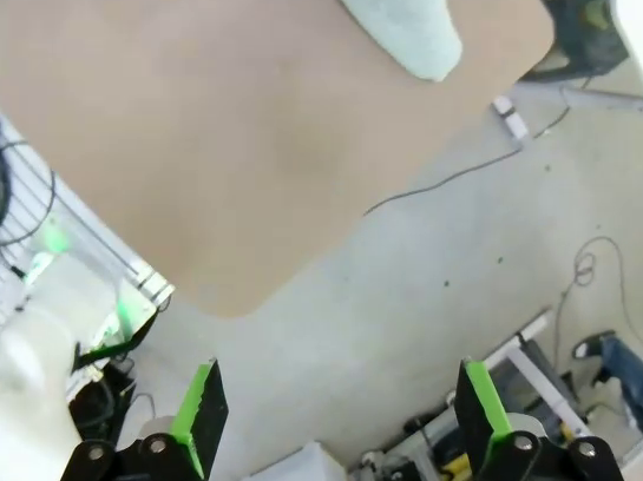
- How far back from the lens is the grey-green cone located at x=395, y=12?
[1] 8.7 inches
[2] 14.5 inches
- 2
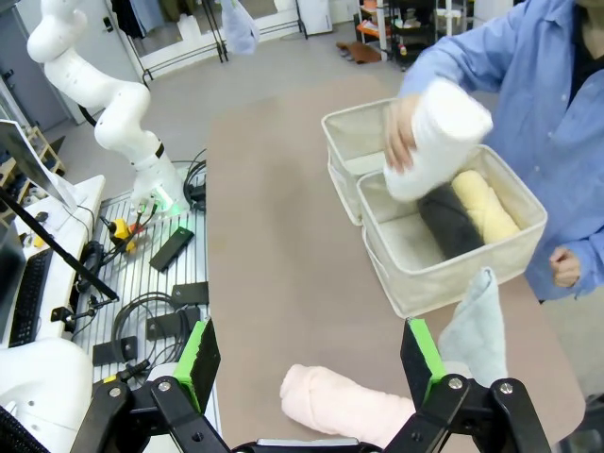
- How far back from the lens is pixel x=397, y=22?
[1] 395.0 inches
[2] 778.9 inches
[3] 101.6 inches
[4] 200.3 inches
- 3
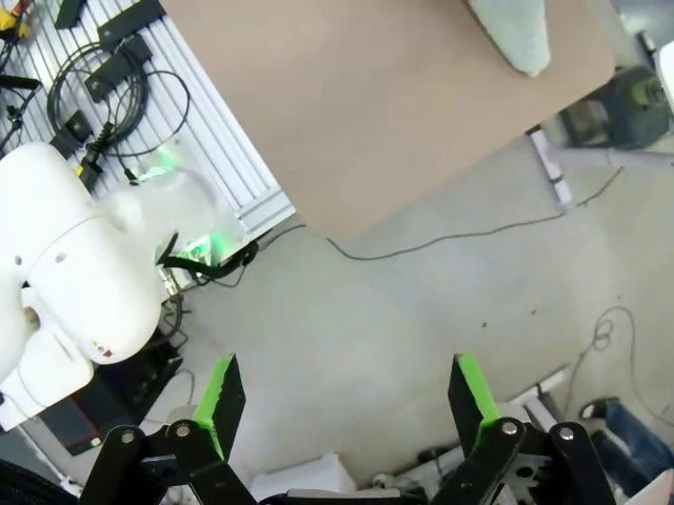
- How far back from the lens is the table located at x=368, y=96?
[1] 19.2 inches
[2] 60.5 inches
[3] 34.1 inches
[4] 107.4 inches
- 1
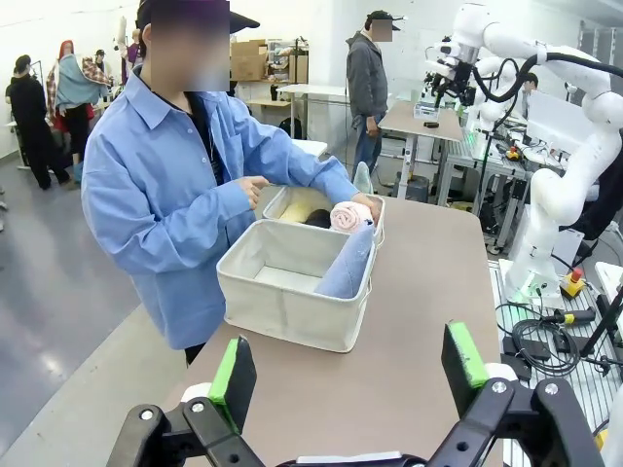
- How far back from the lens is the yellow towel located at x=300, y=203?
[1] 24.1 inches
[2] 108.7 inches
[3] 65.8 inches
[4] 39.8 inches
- 4
